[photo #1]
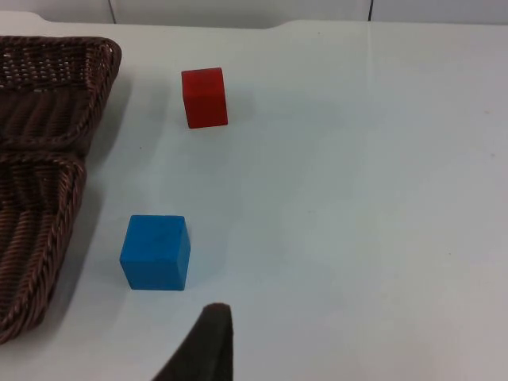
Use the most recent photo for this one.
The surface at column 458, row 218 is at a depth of 48.0cm.
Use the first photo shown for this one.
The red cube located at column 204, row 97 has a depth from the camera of 55.0cm.
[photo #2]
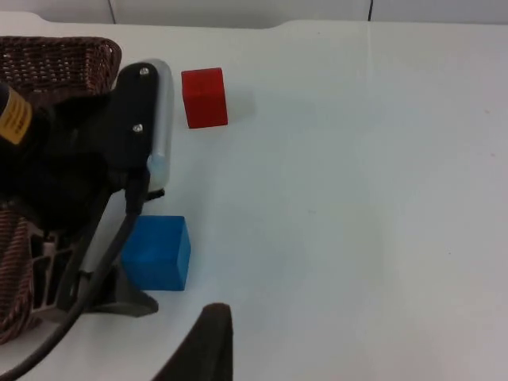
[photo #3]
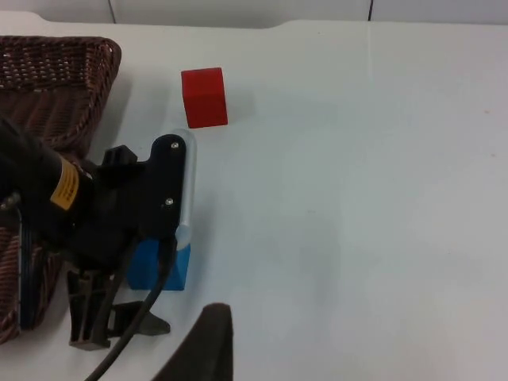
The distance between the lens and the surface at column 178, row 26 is 73.7cm.
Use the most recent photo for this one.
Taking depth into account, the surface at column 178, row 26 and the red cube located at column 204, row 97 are 24.4cm apart.
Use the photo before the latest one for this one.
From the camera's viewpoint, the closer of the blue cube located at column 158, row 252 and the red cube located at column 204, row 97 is the blue cube.
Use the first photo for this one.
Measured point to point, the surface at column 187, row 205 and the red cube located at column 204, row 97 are 13.3cm apart.
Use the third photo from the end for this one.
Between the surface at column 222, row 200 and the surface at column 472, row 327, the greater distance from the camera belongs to the surface at column 222, row 200.
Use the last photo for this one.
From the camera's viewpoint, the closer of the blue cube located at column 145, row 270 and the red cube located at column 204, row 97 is the blue cube.
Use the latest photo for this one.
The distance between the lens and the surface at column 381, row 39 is 69.5cm.
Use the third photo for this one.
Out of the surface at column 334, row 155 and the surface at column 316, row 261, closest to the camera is the surface at column 316, row 261.
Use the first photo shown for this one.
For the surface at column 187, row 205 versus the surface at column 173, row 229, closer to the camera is the surface at column 173, row 229.
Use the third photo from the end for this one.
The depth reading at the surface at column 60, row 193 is 44.8cm.
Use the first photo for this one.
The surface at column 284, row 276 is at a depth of 44.5cm.
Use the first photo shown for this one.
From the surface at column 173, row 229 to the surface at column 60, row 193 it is 11.4cm.
